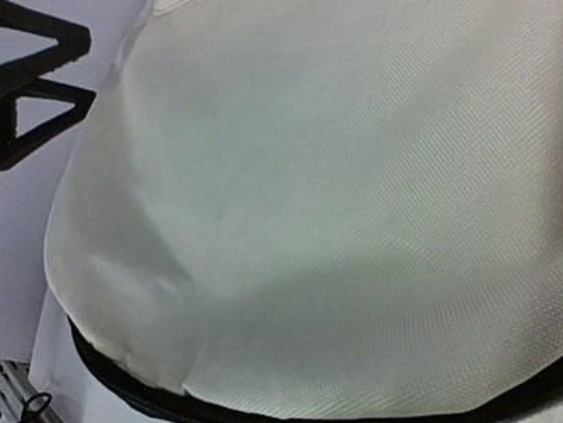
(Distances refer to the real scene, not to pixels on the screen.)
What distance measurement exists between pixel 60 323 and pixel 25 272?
0.106m

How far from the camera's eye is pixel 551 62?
16.3 cm

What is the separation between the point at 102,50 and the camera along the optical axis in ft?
1.961

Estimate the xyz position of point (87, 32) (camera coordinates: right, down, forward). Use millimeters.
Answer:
(-102, -94, 229)

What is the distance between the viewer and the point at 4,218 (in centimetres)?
53.7

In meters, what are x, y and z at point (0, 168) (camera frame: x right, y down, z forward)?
(-0.186, -0.032, 0.283)

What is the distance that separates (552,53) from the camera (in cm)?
16.3

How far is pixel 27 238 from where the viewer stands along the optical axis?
56.1 centimetres

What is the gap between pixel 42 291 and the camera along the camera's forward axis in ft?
1.920

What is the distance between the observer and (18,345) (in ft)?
1.850

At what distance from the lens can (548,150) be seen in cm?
15.6

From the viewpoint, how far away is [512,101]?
6.64 inches

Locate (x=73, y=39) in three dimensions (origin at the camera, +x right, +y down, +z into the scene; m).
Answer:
(-0.108, -0.089, 0.224)
